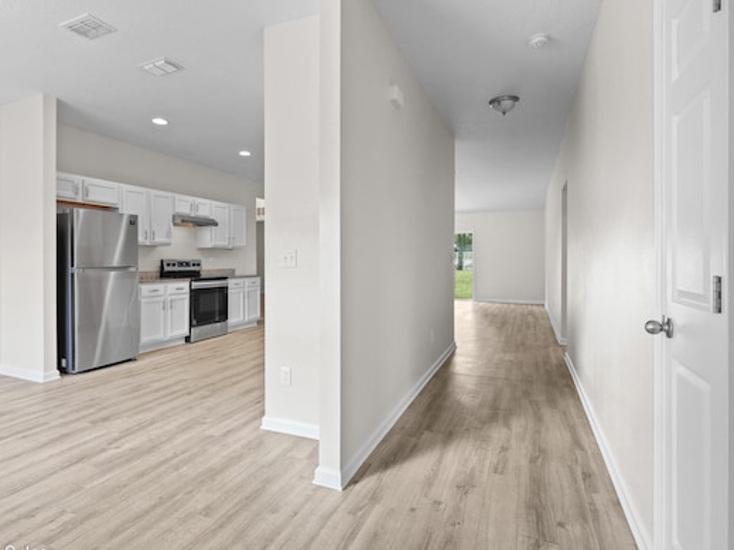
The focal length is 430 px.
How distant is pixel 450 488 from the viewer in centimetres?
212

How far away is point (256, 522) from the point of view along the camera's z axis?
1809 mm

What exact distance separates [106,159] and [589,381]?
5.61m

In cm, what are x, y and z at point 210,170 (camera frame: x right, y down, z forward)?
(-254, -168, 684)

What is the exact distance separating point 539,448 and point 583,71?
9.00 feet

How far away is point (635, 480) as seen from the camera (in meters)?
1.84

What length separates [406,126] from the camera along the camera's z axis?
3256mm

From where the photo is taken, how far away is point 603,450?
97.7 inches

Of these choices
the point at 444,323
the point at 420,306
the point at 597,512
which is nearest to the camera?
the point at 597,512

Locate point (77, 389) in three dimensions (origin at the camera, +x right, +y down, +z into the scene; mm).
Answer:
(-2540, 1002, 3643)

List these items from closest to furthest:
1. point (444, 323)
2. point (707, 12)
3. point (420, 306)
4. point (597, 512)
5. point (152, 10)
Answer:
point (707, 12), point (597, 512), point (152, 10), point (420, 306), point (444, 323)

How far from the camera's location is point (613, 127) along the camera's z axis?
2.27 m

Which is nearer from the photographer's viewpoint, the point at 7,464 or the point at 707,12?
the point at 707,12

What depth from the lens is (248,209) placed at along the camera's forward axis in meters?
7.73

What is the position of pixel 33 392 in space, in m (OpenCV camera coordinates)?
(-2.87, 1.01, 3.56)

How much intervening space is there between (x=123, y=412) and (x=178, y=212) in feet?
11.6

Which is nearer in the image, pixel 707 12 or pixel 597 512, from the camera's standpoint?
pixel 707 12

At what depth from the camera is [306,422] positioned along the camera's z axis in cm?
276

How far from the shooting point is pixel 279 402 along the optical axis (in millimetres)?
2832

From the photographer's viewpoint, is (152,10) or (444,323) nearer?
(152,10)

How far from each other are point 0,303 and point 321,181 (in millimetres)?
4076

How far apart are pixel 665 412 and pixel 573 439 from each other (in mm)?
1396

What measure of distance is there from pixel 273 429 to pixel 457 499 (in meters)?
1.31
